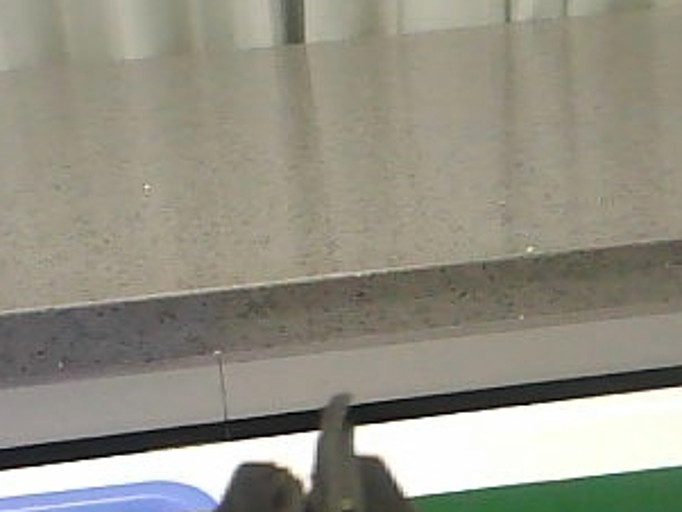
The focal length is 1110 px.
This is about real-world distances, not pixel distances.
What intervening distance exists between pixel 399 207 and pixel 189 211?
138 mm

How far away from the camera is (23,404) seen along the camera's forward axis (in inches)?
24.08

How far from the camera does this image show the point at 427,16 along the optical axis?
1.220m

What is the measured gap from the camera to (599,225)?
0.648 meters

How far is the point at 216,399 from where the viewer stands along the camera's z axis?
2.058 ft

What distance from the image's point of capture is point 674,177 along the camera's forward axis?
2.358 feet

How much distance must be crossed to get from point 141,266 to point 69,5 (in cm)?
60.0

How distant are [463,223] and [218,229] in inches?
5.89

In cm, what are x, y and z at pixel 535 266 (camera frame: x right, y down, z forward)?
(10.7, 0.6, 61.3)

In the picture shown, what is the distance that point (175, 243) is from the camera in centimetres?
66.6

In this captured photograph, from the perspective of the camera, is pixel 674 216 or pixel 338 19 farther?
pixel 338 19

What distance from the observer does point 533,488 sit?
0.453 metres

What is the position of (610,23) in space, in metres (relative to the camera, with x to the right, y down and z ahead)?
(0.284, -0.245, 1.191)

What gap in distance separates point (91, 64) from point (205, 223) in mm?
558

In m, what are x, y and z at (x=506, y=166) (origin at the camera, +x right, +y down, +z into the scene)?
(0.114, -0.061, 0.768)

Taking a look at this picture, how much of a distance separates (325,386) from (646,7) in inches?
31.57

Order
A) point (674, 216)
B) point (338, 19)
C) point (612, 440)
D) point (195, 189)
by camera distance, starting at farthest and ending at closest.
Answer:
point (338, 19)
point (195, 189)
point (674, 216)
point (612, 440)

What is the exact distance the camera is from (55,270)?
63.8 cm

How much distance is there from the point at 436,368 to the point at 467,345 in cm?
2.2

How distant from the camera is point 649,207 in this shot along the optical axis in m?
0.670

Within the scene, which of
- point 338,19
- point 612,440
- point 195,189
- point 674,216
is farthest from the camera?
point 338,19
